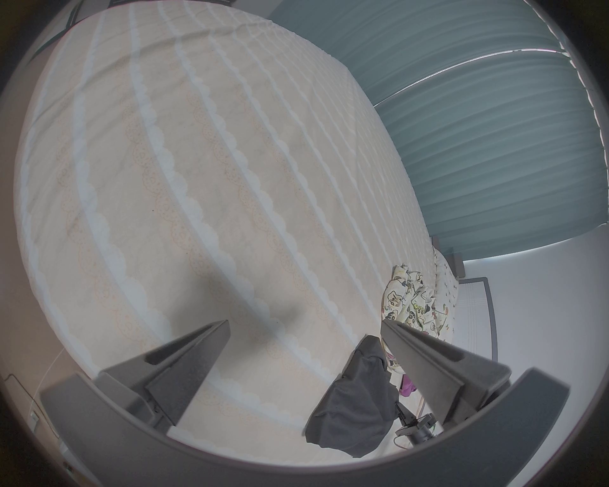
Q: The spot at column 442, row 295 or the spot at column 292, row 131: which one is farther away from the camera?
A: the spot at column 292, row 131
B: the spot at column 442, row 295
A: B
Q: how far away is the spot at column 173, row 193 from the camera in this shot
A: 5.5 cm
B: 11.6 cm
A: B
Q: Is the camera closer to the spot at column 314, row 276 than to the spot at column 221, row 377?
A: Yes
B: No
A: B
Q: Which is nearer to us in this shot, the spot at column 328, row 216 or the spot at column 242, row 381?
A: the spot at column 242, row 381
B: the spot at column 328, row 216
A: A
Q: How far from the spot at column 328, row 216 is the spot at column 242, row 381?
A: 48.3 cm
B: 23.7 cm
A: B
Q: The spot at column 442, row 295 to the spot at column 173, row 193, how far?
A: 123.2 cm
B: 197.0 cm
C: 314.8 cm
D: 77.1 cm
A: A
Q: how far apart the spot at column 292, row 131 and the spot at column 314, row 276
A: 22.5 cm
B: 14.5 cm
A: A
